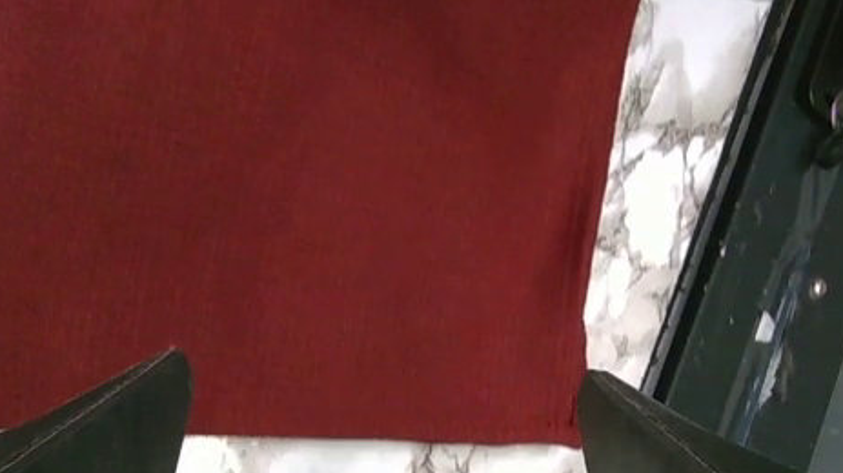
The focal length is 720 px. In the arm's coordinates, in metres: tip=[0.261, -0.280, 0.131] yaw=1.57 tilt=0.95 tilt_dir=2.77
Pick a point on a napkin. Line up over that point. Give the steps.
Napkin: at (275, 126)
Where the gripper would land: (245, 349)
Error right in the image ~ 0.009 m
Error up in the image ~ 0.076 m
Image right, in the arm's axes = (cos(yaw), sin(yaw)) = (cos(1.57), sin(1.57)) = (0.001, 1.000)
Image up, in the arm's axes = (-sin(yaw), cos(yaw)) = (-1.000, 0.001)
Move = error right * image right + error up * image up = 0.009 * (0.001, 1.000) + 0.076 * (-1.000, 0.001) = (-0.076, 0.009) m
Target = tip + move = (0.261, -0.280) + (-0.076, 0.009) = (0.185, -0.271) m
Distance to move = sqrt((-0.076)**2 + 0.009**2) = 0.077 m
Lined up before moving (within 0.02 m)? 0.077 >= 0.02, so no
